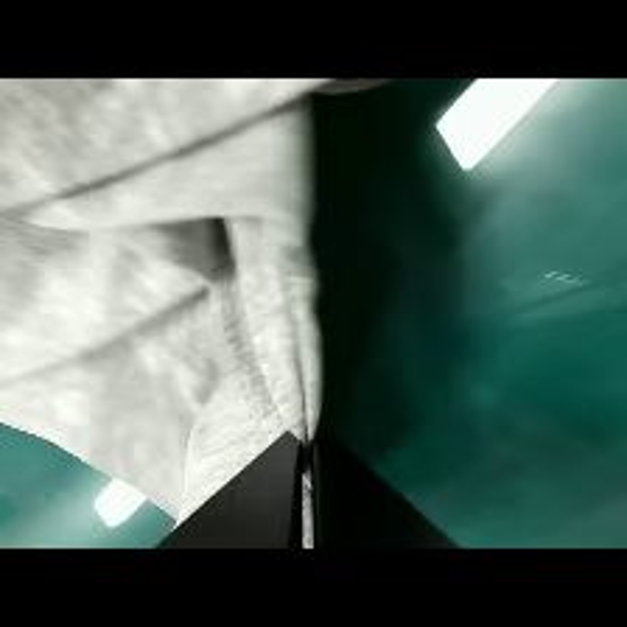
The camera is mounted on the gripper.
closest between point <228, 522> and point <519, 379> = point <228, 522>
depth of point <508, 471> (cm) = 18.2
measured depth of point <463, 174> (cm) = 15.5
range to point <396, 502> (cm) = 11.9
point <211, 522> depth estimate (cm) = 11.3
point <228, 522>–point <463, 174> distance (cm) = 10.0
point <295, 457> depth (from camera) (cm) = 14.5
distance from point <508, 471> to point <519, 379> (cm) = 3.0
